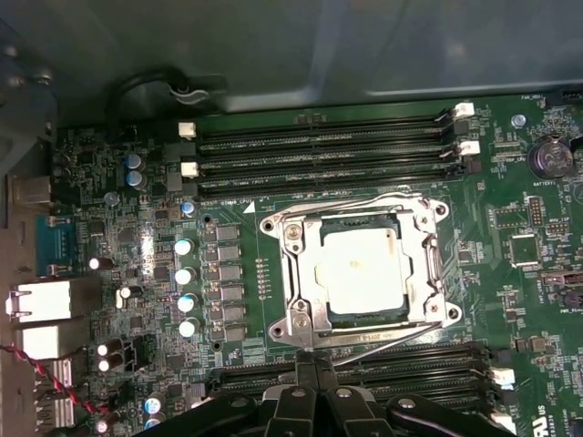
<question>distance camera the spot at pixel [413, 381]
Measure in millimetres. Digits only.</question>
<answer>185</answer>
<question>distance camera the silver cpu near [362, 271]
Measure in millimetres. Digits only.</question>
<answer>186</answer>
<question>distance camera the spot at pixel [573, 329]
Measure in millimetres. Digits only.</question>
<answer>195</answer>
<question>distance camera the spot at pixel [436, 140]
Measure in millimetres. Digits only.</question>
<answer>197</answer>
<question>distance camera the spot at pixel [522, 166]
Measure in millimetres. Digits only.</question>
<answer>202</answer>
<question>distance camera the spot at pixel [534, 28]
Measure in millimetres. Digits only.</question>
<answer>146</answer>
